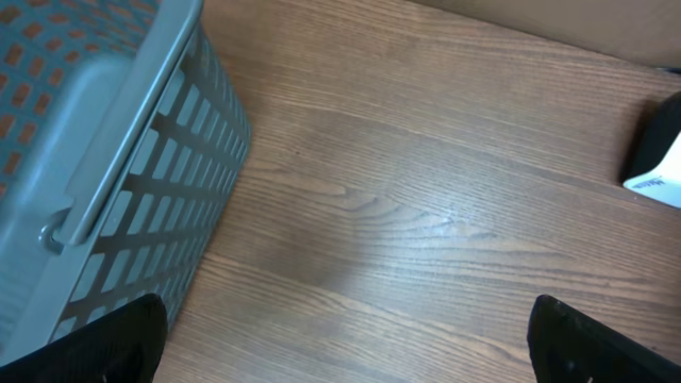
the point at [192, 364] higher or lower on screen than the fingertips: lower
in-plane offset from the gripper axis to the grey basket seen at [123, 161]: 9.6 cm to the left, then 1.8 cm up
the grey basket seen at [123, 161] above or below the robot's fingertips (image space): above
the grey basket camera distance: 15.2 cm
